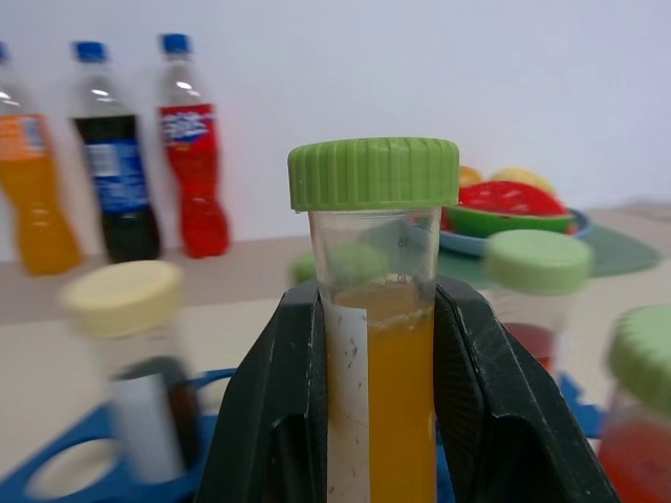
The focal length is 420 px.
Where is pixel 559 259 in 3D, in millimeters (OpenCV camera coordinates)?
(73, 2, 136)

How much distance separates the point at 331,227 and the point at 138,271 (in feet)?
0.299

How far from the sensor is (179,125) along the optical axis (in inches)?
17.93

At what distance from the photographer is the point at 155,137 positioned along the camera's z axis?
1.628 feet

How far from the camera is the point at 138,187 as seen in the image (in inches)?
18.97

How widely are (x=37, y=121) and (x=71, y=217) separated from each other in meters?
0.122

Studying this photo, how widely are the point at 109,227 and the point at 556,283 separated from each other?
1.588 ft

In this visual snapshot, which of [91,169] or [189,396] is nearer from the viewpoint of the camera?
[189,396]

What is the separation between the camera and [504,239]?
15.5 centimetres

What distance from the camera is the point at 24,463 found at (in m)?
0.157

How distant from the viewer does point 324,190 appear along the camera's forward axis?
0.073m

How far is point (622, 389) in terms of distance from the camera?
10.0 centimetres

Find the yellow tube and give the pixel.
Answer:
(379, 313)

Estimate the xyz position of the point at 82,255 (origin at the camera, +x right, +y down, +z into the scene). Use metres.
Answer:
(-0.315, 0.003, 0.513)

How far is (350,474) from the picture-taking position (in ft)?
0.280

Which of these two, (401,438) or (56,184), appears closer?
(401,438)

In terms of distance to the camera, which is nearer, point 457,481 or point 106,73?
point 457,481

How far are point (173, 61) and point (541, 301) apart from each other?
0.459 m
